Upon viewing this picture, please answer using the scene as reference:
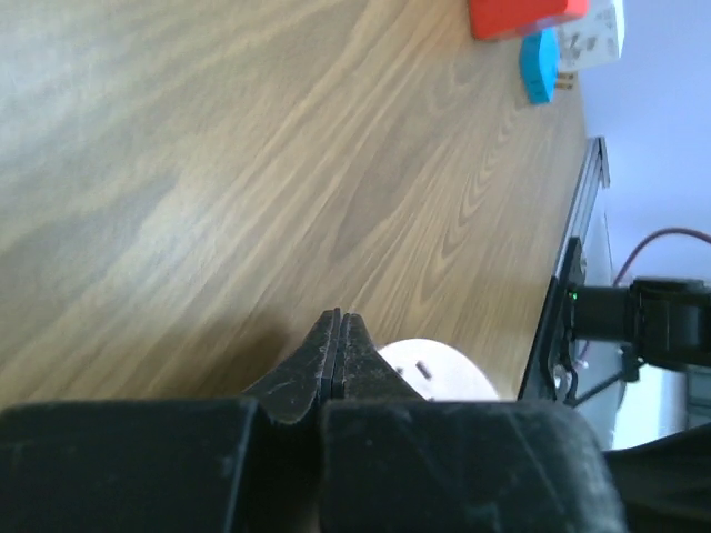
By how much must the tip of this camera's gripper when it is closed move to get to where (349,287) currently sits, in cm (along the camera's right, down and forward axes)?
(0.2, -1.0, 3.4)

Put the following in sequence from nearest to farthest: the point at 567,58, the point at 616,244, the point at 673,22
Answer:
1. the point at 567,58
2. the point at 673,22
3. the point at 616,244

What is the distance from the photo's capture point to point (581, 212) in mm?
580

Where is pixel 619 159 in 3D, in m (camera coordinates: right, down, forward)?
(0.402, -0.175, 0.664)

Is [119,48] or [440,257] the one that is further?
[440,257]

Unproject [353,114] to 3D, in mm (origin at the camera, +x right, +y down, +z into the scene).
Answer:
(-2, -67, 184)

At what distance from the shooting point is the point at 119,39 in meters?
0.108

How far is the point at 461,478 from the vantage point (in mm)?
30

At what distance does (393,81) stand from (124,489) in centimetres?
21.1

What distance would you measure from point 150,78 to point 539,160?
383 millimetres

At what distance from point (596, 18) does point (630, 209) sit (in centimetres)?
39.8

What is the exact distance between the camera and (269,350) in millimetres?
149

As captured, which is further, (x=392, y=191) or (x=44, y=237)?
(x=392, y=191)

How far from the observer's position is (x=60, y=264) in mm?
98

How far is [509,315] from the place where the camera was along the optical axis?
35.1 cm

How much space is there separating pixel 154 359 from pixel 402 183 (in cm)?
14.3

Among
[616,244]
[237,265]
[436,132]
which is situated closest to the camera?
[237,265]

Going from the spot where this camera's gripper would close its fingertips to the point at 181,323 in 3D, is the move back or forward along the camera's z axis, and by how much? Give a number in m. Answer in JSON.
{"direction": "back", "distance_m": 0.027}

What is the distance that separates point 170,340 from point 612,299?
45.7 cm

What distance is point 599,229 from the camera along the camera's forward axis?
0.685 m

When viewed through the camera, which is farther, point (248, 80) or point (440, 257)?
point (440, 257)

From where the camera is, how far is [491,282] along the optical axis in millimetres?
317

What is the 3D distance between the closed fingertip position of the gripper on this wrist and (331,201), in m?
0.051

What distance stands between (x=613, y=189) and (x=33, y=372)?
79.6 cm

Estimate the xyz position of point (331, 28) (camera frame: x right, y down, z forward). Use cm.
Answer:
(-1.1, -9.7, 17.1)

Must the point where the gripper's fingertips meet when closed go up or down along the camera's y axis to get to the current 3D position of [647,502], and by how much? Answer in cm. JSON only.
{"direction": "down", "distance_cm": 4.2}

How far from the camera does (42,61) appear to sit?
0.095 metres
